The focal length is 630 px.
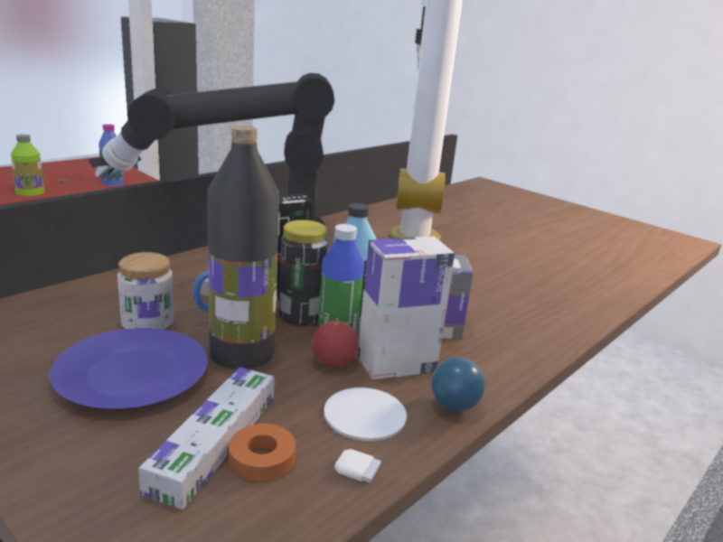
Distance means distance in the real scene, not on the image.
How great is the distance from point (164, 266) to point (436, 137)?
569 millimetres

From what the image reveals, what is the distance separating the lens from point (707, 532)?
449 mm

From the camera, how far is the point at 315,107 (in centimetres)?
116.6

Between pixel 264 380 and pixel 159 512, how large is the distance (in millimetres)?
199

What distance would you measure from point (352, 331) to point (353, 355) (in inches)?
1.24

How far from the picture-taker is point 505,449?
7.085ft

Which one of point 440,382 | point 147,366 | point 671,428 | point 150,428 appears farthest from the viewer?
point 671,428

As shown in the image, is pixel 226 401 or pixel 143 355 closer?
pixel 226 401

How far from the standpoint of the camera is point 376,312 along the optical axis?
80.9 centimetres

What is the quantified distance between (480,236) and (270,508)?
918 millimetres

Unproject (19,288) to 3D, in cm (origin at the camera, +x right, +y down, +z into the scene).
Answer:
(-58.8, 3.0, 108.1)

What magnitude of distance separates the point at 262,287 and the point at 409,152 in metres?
0.53

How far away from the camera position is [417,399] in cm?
80.7

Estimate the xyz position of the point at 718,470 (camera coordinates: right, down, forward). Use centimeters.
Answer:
(29.0, 16.2, 51.1)

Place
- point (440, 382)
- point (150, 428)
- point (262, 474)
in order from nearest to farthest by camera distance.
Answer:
point (262, 474), point (150, 428), point (440, 382)

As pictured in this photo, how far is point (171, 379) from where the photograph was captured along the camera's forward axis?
793 millimetres

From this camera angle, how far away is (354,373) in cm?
85.0

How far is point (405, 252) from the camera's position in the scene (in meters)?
0.79

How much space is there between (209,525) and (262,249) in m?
0.33

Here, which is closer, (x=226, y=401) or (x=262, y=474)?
(x=262, y=474)

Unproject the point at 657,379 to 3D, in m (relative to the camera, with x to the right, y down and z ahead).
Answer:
(1.255, 0.462, 2.667)

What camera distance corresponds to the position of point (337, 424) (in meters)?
0.74

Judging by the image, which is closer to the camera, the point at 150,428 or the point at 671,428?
the point at 150,428
